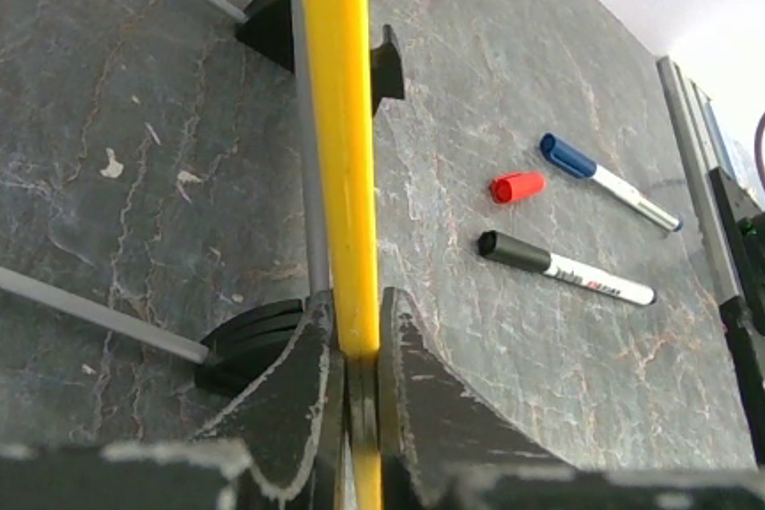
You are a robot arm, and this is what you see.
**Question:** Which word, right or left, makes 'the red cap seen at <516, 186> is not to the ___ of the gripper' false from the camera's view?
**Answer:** right

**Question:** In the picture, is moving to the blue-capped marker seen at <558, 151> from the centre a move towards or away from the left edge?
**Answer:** away from

